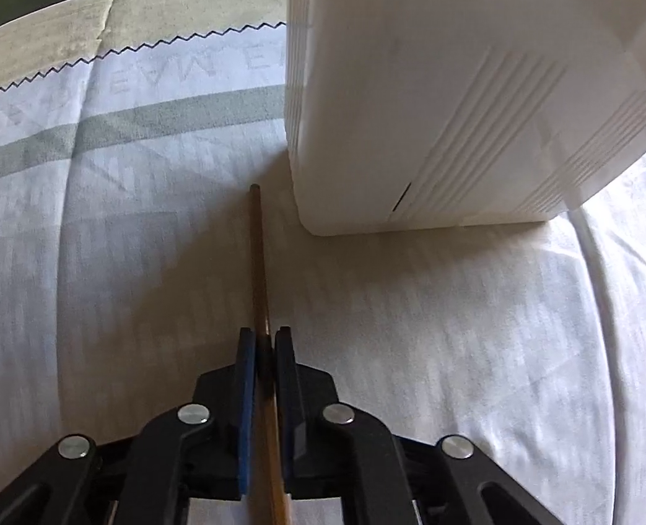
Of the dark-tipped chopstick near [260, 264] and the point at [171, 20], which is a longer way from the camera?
That's the point at [171, 20].

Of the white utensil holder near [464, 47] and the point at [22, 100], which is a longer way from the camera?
That's the point at [22, 100].

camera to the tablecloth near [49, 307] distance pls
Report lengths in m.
Estimated at 0.119 m.

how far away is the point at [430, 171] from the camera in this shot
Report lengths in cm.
It's about 10.3 cm away.

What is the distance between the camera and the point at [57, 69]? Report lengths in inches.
Around 6.3 in.

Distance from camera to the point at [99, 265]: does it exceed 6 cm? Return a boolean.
True

